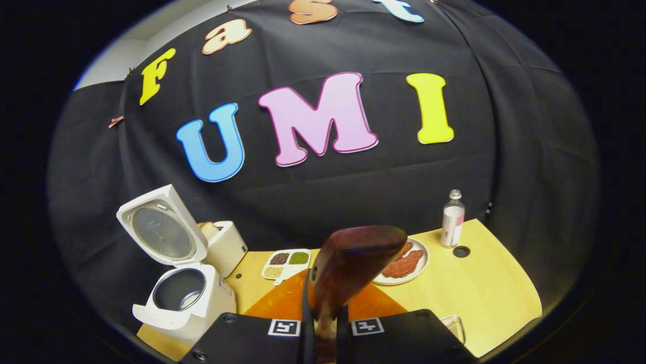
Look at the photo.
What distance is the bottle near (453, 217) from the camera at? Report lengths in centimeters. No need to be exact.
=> It's 40 cm away.
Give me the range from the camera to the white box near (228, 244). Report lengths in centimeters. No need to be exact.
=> It's about 58 cm away.
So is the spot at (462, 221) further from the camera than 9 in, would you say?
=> Yes.
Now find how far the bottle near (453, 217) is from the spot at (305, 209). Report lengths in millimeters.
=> Best guess: 511 mm.
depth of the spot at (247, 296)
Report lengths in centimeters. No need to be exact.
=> The camera is 42 cm from the spot at (247, 296).
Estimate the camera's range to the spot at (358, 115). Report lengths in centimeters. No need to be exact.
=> Around 59 cm.
